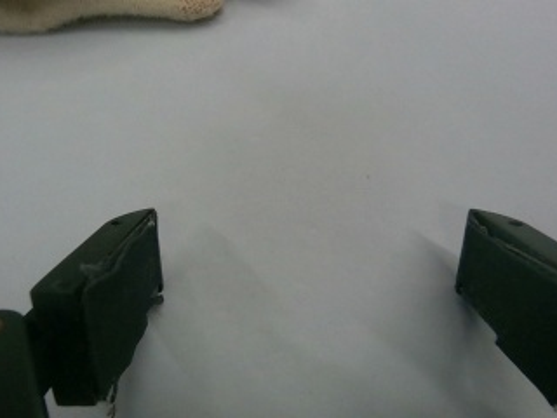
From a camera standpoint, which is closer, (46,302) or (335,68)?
(46,302)

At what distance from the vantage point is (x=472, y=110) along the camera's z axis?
0.444 ft

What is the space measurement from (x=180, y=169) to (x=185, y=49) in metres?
0.06

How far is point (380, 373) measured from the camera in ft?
0.31

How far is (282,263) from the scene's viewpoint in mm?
108

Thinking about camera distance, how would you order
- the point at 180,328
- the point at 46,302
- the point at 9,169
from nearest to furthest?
the point at 46,302
the point at 180,328
the point at 9,169

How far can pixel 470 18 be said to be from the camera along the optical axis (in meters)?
0.16

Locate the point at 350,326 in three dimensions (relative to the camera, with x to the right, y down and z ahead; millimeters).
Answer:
(19, 31, 100)

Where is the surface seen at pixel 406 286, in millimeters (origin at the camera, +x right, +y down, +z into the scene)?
(36, 22, 106)

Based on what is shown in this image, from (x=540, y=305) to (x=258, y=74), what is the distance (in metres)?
0.12

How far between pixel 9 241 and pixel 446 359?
0.417 ft

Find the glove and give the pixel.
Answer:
(68, 13)

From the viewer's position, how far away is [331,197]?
11.8cm

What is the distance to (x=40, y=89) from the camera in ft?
0.45

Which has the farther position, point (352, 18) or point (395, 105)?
point (352, 18)

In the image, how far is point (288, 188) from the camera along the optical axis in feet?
0.39

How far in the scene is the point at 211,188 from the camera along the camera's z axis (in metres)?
0.12

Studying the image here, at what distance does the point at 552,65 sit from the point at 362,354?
0.14 metres
